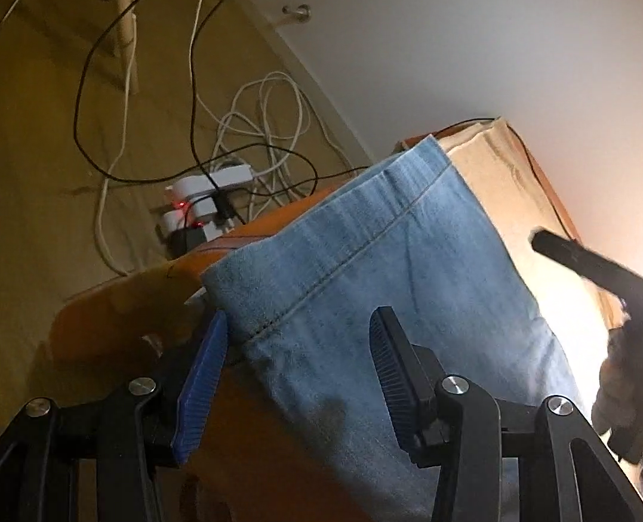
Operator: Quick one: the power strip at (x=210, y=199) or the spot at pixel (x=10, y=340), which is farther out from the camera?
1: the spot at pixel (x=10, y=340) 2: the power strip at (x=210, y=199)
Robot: 2
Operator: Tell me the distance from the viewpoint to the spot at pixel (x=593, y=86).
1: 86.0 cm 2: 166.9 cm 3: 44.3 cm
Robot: 3
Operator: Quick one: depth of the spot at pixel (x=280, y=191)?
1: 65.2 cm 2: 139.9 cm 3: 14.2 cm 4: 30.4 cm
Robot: 1
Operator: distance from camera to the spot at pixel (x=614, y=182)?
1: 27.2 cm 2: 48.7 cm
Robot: 2
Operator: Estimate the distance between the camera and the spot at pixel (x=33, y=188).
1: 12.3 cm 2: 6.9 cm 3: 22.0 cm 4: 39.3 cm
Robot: 4
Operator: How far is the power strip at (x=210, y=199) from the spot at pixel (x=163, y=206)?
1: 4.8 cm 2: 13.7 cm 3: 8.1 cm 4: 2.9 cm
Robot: 3
